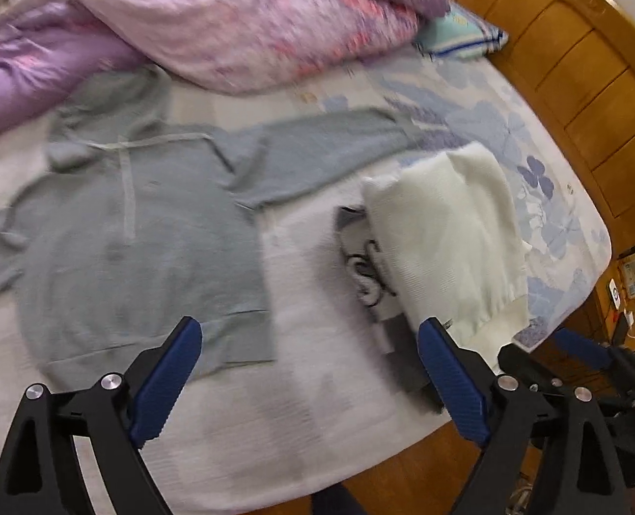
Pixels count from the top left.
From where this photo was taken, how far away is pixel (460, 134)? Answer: approx. 62.5 cm
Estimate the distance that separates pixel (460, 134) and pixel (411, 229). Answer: approx. 46.9 cm
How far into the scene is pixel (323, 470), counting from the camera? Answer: approx. 33.5 cm
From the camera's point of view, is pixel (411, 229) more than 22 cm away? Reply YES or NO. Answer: YES
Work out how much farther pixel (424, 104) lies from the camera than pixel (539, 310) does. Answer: approx. 14.5 cm
